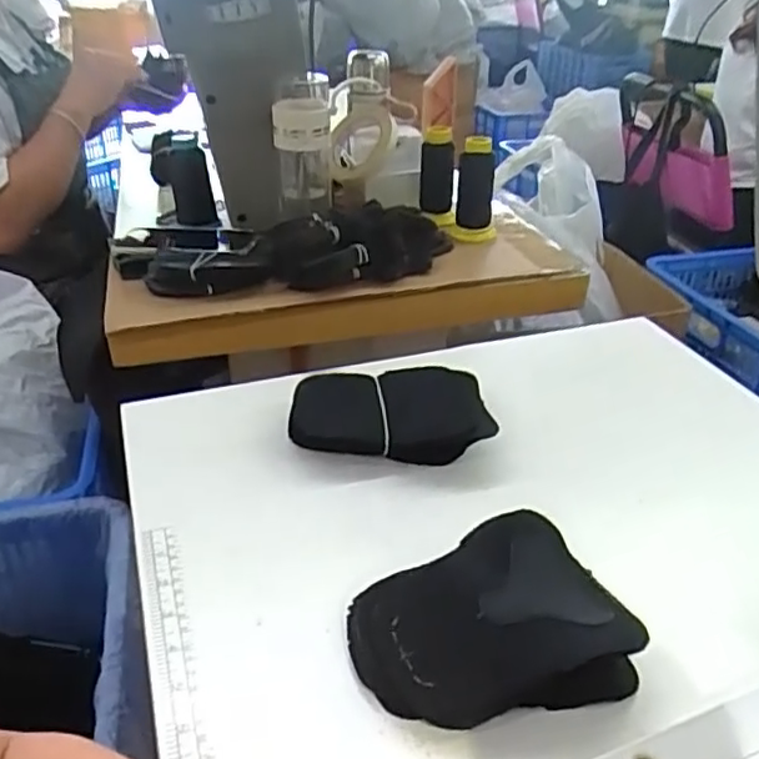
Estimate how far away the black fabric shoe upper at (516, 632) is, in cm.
40.4
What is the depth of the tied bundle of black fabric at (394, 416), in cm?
57.3
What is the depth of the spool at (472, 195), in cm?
90.2
